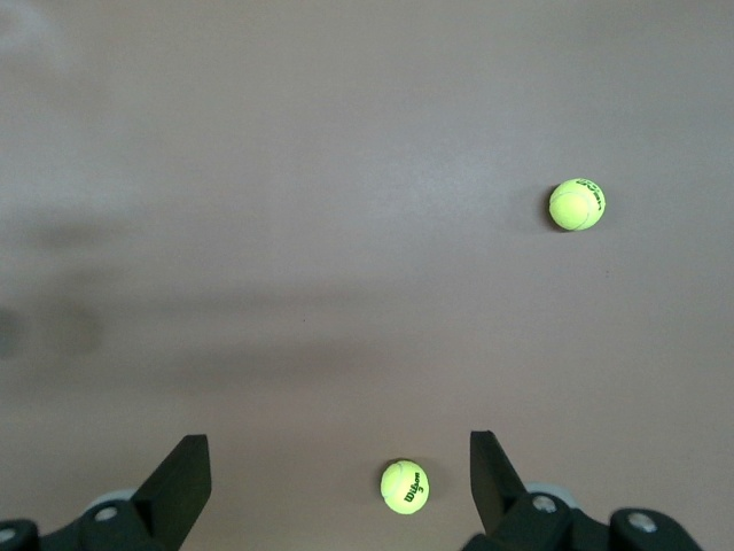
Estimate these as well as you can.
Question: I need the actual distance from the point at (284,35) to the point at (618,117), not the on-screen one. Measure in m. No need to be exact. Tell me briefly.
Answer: Measured in 3D, the distance from the point at (284,35) to the point at (618,117) is 0.46 metres.

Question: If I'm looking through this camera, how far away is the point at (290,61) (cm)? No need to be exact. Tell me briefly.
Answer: The point at (290,61) lies at roughly 59 centimetres from the camera.

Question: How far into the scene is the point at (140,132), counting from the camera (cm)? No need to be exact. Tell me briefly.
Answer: The camera is separated from the point at (140,132) by 61 centimetres.

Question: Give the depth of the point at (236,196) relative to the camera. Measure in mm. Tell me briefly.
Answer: Seen from the camera, the point at (236,196) lies at a depth of 617 millimetres.

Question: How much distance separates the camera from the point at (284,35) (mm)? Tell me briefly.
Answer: The point at (284,35) appears at a camera distance of 589 millimetres.

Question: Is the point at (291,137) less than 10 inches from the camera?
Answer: No

